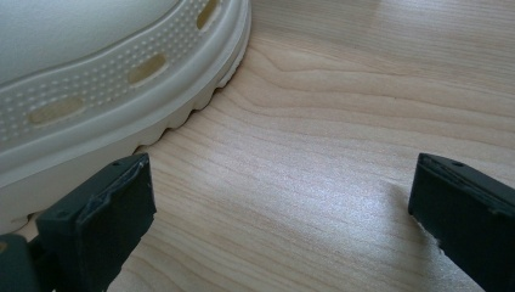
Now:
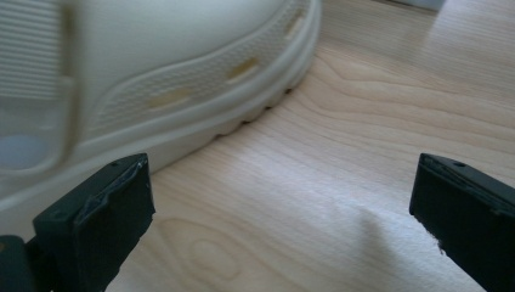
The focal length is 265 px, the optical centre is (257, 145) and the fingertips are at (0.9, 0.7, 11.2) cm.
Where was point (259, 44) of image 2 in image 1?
[162, 39]
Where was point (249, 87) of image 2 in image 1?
[162, 90]
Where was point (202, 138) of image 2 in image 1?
[121, 149]
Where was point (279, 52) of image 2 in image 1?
[195, 47]
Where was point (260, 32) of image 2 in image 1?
[161, 25]
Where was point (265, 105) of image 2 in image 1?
[190, 108]
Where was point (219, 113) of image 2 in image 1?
[131, 122]
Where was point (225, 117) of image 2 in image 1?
[140, 125]
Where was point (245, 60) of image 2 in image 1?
[148, 58]
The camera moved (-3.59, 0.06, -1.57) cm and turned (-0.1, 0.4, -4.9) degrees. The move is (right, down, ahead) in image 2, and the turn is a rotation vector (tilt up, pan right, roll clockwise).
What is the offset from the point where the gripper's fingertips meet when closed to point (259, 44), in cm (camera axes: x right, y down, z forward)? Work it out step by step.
Same point in image 1: (162, 39)
Lens distortion: small
With the camera's turn undone = (162, 39) rotated by (0.1, -0.4, 4.9) degrees = (169, 30)
Disparity in x = 169 − 259 = -90 px
Pixels from centre = 169 − 257 = -88 px
Depth = (focal length × move right − pixels from centre × move ahead) ÷ disparity = (265 × (-3.59) − (-88) × (-1.57)) ÷ (-90) = (-951.35 − 138.16) ÷ (-90) = -1089.51 ÷ (-90) = 12.1 cm
Right of the camera = (x − centre x) × depth ÷ focal length = (259 − 257) × 12.1 ÷ 265 = 0.1 cm
Down from the camera = (y − centre y) × depth ÷ focal length = (44 − 145) × 12.1 ÷ 265 = -4.6 cm
Offset = (right, down, depth) − fingertips = (0.1, -4.6, 12.1) − (0.9, 0.7, 11.2) = (-0.8, -5.3, 0.9) cm
Is that point where the fingertips would close? no
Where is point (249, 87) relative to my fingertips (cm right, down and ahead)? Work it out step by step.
Same point in image 1: (162, 90)
Lens distortion: small
With the camera's turn undone = (162, 90) rotated by (0.1, -0.4, 4.9) degrees = (165, 81)
Disparity in x = 165 − 249 = -84 px
Pixels from centre = 165 − 257 = -92 px
Depth = (focal length × move right − pixels from centre × move ahead) ÷ disparity = (265 × (-3.59) − (-92) × (-1.57)) ÷ (-84) = (-951.35 − 144.44) ÷ (-84) = -1095.79 ÷ (-84) = 13.0 cm
Right of the camera = (x − centre x) × depth ÷ focal length = (249 − 257) × 13.0 ÷ 265 = -0.4 cm
Down from the camera = (y − centre y) × depth ÷ focal length = (87 − 145) × 13.0 ÷ 265 = -2.8 cm
Offset = (right, down, depth) − fingertips = (-0.4, -2.8, 13.0) − (0.9, 0.7, 11.2) = (-1.3, -3.5, 1.8) cm
Is that point where the fingertips would close? no
